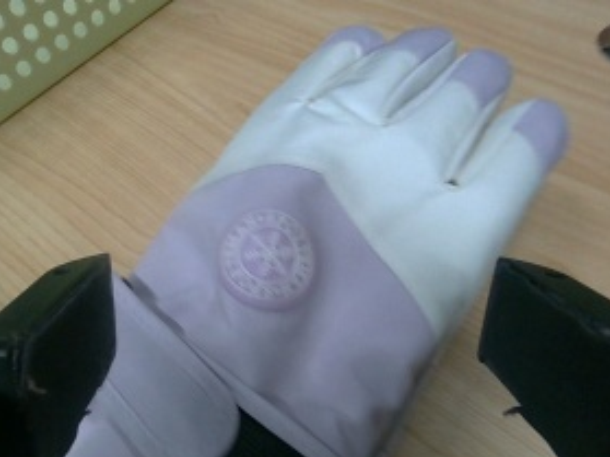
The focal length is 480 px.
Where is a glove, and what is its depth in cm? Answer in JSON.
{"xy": [298, 291], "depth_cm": 13.4}
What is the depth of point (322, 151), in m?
0.157
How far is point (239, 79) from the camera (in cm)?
28.9
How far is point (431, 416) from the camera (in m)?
0.176
